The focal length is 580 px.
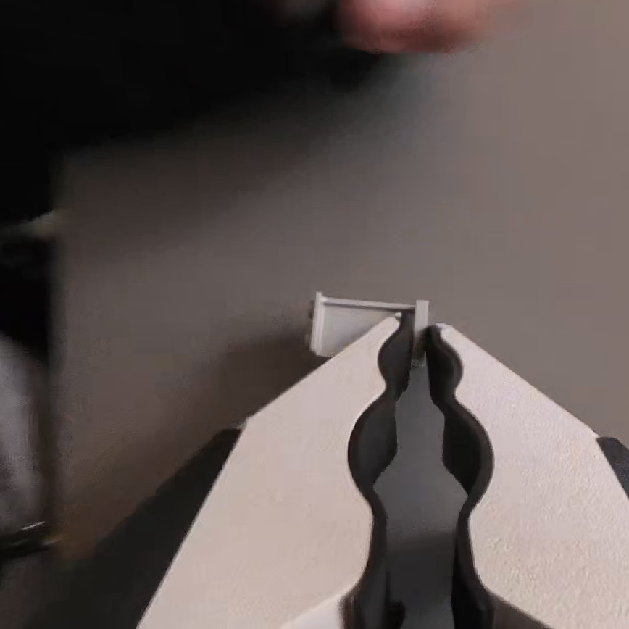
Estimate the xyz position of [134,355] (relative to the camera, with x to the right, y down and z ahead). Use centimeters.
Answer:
(-5.3, 1.5, 19.5)

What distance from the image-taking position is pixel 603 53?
0.159 m

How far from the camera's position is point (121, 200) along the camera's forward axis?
216 millimetres

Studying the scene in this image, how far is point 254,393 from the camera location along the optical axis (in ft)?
0.568

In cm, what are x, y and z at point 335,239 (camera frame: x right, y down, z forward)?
(0.8, -2.1, 17.7)

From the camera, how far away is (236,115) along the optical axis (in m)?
0.206

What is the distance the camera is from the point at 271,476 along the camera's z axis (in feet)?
0.289

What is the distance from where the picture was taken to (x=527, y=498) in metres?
0.078

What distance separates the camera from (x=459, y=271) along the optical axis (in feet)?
0.518

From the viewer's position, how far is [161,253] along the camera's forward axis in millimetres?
202

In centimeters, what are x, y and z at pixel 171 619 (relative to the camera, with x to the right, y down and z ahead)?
(-1.6, 3.6, 6.8)

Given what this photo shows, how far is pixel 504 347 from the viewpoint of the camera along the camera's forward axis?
0.146m
